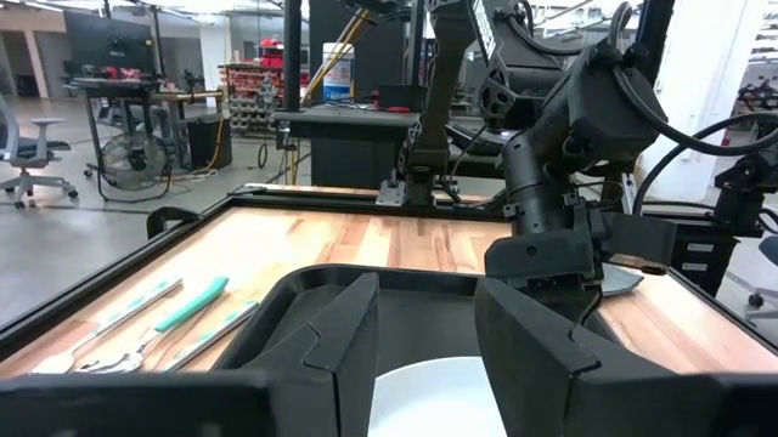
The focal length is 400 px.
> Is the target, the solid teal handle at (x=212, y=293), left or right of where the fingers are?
Left
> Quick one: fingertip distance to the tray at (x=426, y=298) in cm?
About 38.4 cm
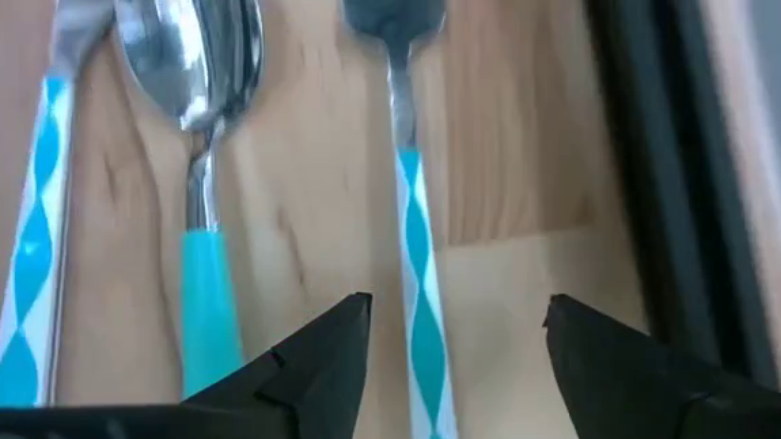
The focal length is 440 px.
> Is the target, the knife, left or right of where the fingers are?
Left
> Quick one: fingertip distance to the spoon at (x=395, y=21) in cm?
About 8.6 cm
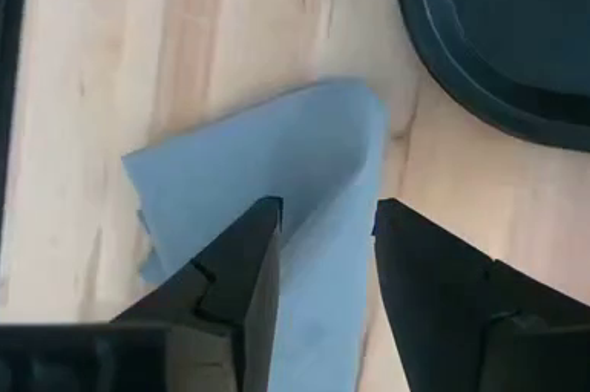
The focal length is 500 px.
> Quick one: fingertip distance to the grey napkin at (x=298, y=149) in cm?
About 10.9 cm
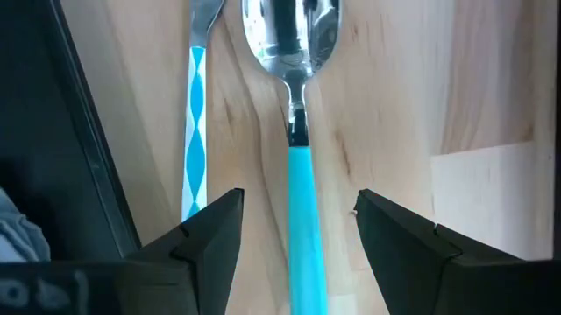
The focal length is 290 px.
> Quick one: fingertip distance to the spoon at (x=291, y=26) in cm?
About 7.6 cm
